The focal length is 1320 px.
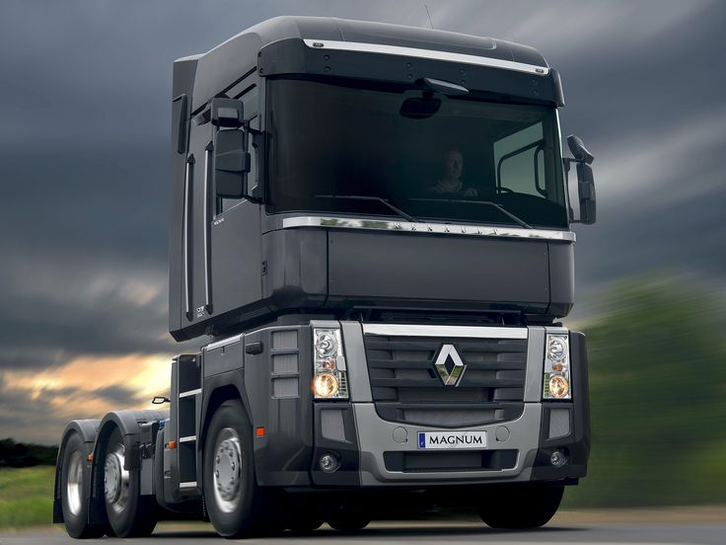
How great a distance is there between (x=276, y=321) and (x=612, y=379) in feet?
25.1

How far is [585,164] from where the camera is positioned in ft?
35.4

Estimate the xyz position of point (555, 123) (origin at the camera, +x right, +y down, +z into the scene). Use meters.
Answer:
(1.56, -1.20, 10.66)

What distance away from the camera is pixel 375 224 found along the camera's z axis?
31.4 ft

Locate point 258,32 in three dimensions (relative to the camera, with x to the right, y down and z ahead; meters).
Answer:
(-0.80, -1.85, 10.20)

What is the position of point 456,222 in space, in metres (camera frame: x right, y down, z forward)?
(0.70, -0.37, 9.91)

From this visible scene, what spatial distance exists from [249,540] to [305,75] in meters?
3.45

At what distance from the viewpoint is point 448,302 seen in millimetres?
9867

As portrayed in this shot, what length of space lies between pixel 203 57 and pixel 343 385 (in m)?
3.58

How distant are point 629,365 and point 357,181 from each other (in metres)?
7.83

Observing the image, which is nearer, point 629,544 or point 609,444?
point 629,544

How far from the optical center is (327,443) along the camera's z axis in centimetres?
934

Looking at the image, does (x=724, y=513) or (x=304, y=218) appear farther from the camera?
(x=724, y=513)

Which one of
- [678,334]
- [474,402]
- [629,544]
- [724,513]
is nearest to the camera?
[629,544]

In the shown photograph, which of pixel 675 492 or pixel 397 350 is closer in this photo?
pixel 397 350

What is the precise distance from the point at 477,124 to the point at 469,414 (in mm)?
2279

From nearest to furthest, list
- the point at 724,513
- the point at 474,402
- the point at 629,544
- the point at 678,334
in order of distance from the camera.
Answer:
the point at 629,544 → the point at 474,402 → the point at 724,513 → the point at 678,334

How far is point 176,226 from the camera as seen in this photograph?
11602 mm

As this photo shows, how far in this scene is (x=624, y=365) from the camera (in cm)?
1653

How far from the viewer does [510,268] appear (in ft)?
33.0

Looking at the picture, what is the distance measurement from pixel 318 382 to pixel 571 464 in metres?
2.21

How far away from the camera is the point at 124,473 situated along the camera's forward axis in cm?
1316

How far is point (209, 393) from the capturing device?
10.5 m
